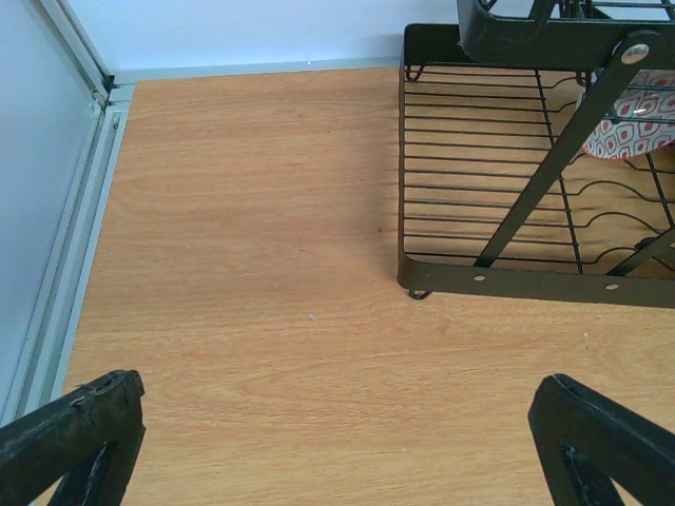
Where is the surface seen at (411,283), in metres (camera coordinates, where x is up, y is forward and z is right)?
(-0.027, 0.332, 0.063)

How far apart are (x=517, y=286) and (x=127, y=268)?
1.111 ft

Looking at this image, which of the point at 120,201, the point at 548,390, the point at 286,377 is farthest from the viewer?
the point at 120,201

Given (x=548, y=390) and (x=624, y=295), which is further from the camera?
(x=624, y=295)

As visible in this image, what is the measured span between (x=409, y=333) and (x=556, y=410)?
26.4cm

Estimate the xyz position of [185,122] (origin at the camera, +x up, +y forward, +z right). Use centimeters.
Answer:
(14.3, 46.1, -16.7)

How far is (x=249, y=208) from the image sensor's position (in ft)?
1.33

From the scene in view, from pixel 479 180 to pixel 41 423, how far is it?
409mm

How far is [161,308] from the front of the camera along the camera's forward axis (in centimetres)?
36.0

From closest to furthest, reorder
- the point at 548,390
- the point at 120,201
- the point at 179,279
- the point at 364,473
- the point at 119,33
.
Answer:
the point at 548,390 → the point at 364,473 → the point at 179,279 → the point at 120,201 → the point at 119,33

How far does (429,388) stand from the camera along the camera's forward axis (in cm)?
32.4

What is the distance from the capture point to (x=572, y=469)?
8.1 centimetres

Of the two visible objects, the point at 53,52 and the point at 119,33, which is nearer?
the point at 53,52

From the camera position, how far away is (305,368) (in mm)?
333

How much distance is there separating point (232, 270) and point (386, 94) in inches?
10.58

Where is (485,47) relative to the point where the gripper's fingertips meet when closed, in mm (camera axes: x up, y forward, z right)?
(110, 59, 57)

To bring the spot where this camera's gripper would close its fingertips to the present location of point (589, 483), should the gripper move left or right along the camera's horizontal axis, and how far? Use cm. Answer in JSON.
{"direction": "right", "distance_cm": 4.9}

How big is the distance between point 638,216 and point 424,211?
20.3 cm

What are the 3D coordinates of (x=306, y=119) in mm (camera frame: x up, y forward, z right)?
(145, 458, -31)

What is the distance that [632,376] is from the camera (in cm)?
32.5

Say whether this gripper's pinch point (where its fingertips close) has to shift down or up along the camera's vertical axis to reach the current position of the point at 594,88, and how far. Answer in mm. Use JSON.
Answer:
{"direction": "up", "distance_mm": 97}

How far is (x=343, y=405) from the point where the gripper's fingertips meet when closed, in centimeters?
24.1

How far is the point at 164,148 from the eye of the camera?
445mm

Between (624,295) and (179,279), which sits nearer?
(624,295)

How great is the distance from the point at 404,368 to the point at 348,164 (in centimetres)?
21.1

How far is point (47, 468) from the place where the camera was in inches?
2.55

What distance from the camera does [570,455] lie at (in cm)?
8.0
